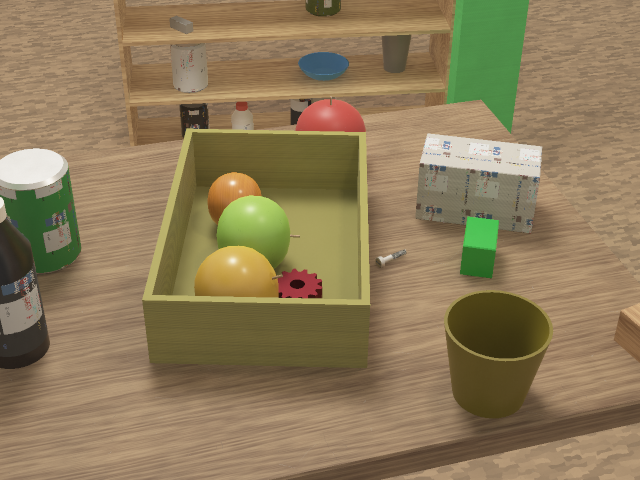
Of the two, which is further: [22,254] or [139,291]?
[139,291]

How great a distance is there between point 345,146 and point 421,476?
2.703ft

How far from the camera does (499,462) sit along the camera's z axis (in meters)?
1.788

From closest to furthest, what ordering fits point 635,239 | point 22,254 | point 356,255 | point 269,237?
point 22,254 → point 269,237 → point 356,255 → point 635,239

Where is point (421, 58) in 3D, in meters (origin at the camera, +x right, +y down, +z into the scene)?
(0.269, -0.480, 2.692)

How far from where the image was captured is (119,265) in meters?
1.054

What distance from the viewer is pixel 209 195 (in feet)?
3.528

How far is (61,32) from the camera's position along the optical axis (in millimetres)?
3199

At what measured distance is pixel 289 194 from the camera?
1159mm

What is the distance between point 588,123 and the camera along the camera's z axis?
276.2 cm

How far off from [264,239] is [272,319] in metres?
0.113

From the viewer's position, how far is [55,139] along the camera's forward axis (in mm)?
2669

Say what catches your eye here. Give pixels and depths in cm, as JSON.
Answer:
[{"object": "can", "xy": [41, 206], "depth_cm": 99.0}, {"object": "block", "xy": [479, 247], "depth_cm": 102.2}]

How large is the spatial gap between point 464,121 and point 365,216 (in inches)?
14.18

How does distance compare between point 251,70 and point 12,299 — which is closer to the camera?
point 12,299

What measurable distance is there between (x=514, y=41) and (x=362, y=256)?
1.476 metres

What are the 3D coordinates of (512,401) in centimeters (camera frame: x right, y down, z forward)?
(16.5, 13.8, 87.0)

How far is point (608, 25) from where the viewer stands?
3.278 meters
